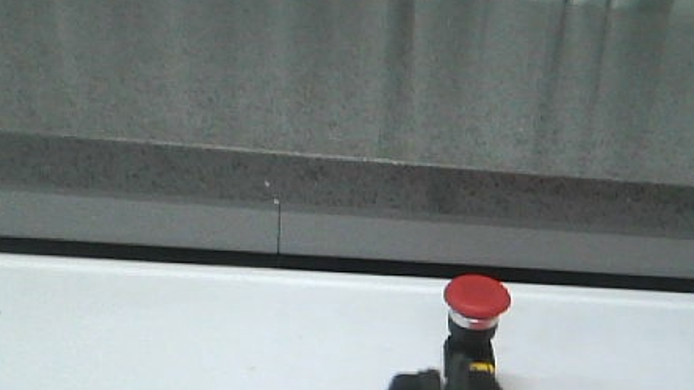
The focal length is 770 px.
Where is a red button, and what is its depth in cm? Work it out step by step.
Location: (473, 295)
Edge pixels: (444, 296), (509, 296)
Span in the image = 509 − 444 = 65 px
True span ≈ 3.8 cm
Depth = focal length × true span / span in the image = 770 × 3.8 / 65 = 45.0 cm
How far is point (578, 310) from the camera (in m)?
0.576
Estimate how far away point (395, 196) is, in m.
0.555
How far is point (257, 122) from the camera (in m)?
0.575
